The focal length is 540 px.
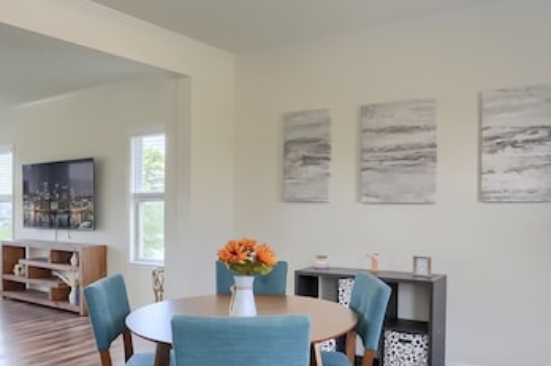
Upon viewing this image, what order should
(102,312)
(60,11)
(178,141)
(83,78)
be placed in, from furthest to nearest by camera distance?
(83,78) → (178,141) → (60,11) → (102,312)

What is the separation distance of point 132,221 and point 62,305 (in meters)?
1.32

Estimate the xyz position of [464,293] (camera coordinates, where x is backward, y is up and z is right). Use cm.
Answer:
(-386, -79, 135)

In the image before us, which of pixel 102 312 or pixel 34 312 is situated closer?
pixel 102 312

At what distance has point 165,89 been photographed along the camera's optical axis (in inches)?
223

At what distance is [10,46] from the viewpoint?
179 inches

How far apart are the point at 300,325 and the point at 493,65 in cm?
273

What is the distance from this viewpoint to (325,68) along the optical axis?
14.9ft

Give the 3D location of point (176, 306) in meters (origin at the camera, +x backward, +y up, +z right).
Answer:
(-2.78, -0.65, -0.52)

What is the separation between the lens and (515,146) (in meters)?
3.68

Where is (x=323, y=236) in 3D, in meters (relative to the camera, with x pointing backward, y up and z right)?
(-4.47, -0.45, 0.40)

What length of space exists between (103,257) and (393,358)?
12.2ft

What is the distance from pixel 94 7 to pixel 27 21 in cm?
52

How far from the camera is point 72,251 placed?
6.31 meters

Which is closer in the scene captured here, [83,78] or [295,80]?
[295,80]

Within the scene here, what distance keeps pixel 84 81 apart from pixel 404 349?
436 centimetres

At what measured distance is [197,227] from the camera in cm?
459

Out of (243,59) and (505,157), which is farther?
(243,59)

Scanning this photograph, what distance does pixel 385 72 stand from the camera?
13.9 ft

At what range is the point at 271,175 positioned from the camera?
15.7ft

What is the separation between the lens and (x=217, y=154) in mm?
4838

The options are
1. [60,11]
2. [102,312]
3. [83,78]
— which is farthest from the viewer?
[83,78]

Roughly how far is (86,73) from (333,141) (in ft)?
9.10
